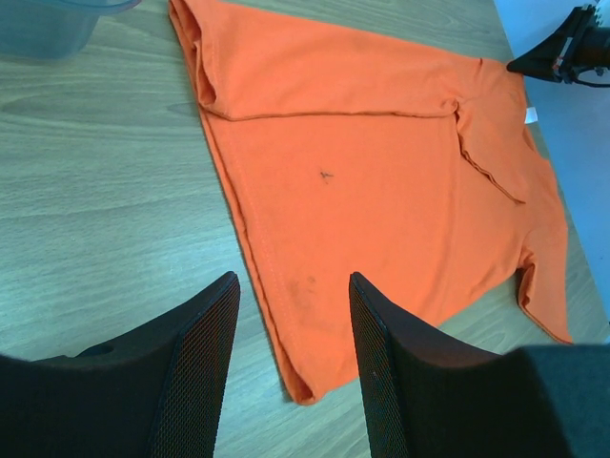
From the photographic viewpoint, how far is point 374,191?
0.38 meters

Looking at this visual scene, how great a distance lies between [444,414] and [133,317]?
213mm

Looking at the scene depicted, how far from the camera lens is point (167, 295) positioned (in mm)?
238

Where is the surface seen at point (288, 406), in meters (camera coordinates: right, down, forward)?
(-0.014, 0.124, 0.267)

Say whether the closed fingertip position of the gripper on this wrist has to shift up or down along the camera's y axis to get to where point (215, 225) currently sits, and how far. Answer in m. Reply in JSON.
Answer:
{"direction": "up", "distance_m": 0.022}

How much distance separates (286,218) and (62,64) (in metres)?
0.18

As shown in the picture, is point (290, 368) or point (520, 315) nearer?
point (290, 368)

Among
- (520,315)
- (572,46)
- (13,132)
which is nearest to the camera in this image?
(13,132)

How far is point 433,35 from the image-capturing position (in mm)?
538

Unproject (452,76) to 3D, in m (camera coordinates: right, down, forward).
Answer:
(0.203, -0.221, 0.521)

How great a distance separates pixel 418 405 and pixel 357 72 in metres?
0.40

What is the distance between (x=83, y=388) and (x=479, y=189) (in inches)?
20.88

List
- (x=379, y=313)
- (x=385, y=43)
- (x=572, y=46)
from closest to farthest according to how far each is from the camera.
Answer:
(x=379, y=313) < (x=385, y=43) < (x=572, y=46)

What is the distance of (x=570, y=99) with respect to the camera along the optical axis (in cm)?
67.1

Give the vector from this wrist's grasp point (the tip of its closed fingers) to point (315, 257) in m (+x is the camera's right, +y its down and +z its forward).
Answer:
(0.012, 0.003, 0.164)

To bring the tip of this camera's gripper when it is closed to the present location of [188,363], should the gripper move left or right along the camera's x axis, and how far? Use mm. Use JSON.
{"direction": "left", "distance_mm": 21}

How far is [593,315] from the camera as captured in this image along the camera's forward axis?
2.075 feet

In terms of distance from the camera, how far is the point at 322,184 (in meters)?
0.34

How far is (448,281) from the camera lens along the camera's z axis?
40.8 cm

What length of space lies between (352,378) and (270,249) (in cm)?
12.5

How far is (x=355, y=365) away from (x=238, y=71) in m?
0.26

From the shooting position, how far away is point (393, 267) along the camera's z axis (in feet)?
1.19

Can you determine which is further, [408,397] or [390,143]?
[390,143]

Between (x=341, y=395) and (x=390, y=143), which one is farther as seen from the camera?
(x=390, y=143)

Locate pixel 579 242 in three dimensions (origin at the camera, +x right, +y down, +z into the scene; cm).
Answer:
(50.3, 1.6, 68.1)

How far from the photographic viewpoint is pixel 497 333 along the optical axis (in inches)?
17.46

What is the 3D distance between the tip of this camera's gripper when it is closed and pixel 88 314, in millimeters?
137
